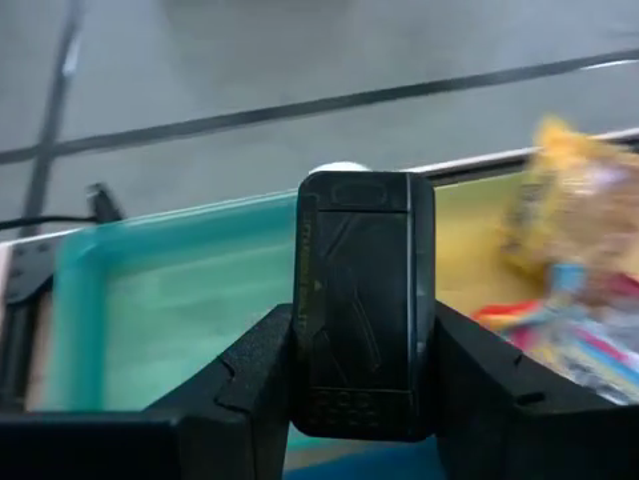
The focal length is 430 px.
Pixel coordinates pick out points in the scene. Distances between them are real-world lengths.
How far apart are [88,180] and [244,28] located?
3.418ft

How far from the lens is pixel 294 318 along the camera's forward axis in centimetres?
9.0

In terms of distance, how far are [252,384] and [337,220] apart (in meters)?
0.040

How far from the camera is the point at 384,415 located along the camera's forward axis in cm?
8.3

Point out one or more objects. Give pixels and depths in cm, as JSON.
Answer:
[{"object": "small food packet", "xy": [364, 320], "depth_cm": 8.7}]

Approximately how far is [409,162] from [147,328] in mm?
1355

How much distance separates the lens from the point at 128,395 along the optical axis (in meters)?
0.321

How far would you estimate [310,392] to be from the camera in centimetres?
8.5

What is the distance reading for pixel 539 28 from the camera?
2.036 m

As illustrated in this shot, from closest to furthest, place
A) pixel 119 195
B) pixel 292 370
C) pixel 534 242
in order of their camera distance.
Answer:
pixel 292 370 < pixel 534 242 < pixel 119 195

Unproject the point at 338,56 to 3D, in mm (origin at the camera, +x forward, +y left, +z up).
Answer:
(1911, -85, 810)

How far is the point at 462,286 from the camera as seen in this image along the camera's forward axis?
1.204ft

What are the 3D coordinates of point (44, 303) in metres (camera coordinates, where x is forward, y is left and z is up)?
(0.353, 0.230, -0.053)

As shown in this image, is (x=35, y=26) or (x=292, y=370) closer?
(x=292, y=370)

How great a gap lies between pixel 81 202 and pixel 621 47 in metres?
2.360

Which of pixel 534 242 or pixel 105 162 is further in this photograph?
pixel 105 162

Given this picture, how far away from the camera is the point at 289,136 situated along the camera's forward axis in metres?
1.646

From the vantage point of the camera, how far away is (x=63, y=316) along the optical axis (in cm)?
30.0
